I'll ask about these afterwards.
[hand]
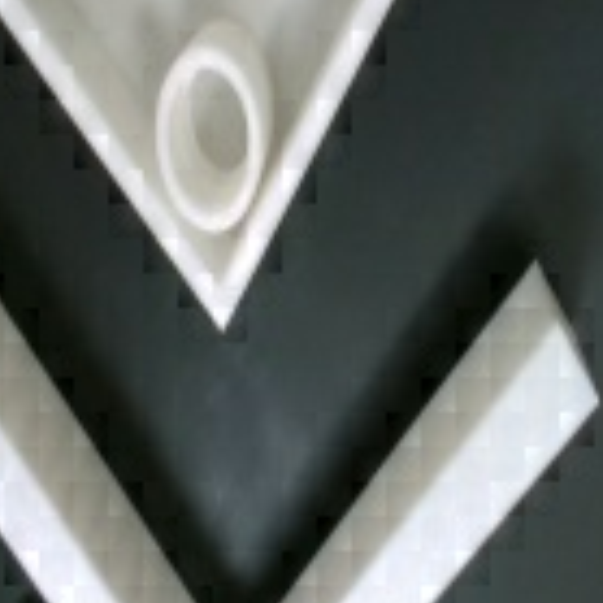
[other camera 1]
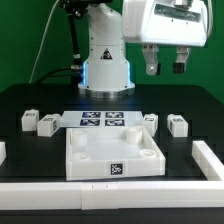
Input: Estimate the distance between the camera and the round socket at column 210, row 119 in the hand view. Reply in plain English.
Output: 23.0 cm, roughly.
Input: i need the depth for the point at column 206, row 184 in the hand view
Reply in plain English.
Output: 22.2 cm from the camera.
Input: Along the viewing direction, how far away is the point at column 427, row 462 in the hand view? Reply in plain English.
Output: I'd say 23.0 cm.
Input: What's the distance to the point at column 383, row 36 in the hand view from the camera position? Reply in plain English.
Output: Roughly 22.2 cm from the viewpoint.
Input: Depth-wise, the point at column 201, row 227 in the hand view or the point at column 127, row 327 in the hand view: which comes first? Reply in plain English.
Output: It's the point at column 201, row 227 in the hand view.
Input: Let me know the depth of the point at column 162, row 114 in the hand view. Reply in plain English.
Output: 20.7 cm.
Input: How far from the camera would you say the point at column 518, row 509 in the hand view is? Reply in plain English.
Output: I'd say 25.6 cm.
